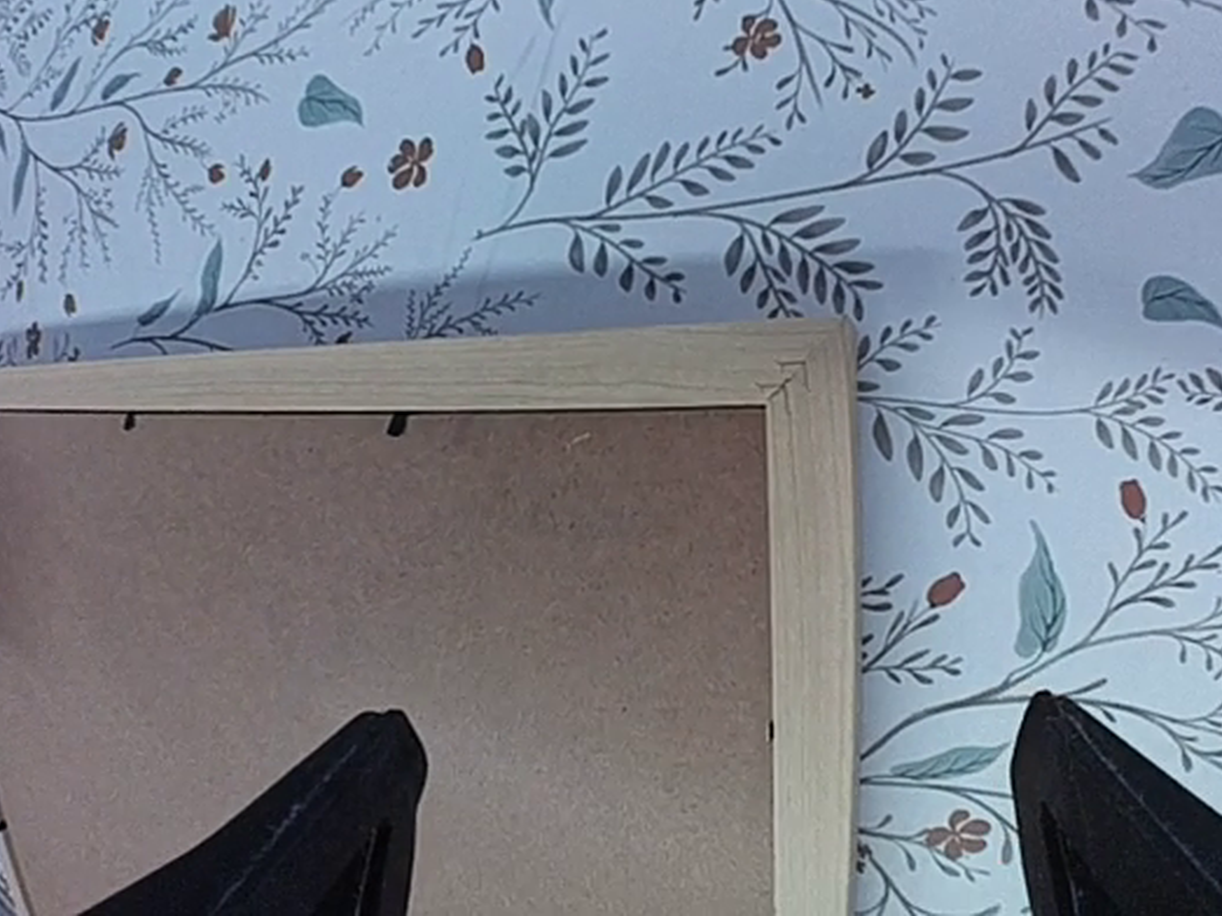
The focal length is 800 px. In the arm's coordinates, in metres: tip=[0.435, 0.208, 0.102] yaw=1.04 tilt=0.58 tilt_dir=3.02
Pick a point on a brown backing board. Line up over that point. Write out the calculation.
Brown backing board: at (197, 590)
Going straight down, the gripper lands at: (797, 622)
Gap right in the image: about -0.193 m
Gap up in the image: about -0.010 m, ignoring height (the point only appears above the landing spot because of the viewpoint)
Image right, in the arm's axes = (cos(yaw), sin(yaw)) = (cos(1.04), sin(1.04)) = (0.506, 0.862)
Image up, in the arm's axes = (-sin(yaw), cos(yaw)) = (-0.862, 0.506)
Move = gap right * image right + gap up * image up = -0.193 * (0.506, 0.862) + (-0.010) * (-0.862, 0.506) = (-0.089, -0.171) m
Goal = tip + move = (0.435, 0.208) + (-0.089, -0.171) = (0.346, 0.037) m
Distance to move = sqrt((-0.089)^2 + (-0.171)^2) = 0.193 m
Lined up already (within 0.02 m)? 0.193 >= 0.02, so no
